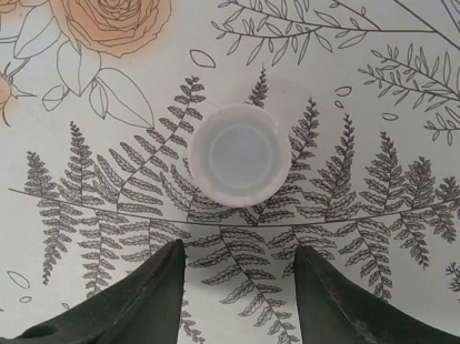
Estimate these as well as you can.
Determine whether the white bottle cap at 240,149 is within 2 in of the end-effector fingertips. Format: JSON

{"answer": true}

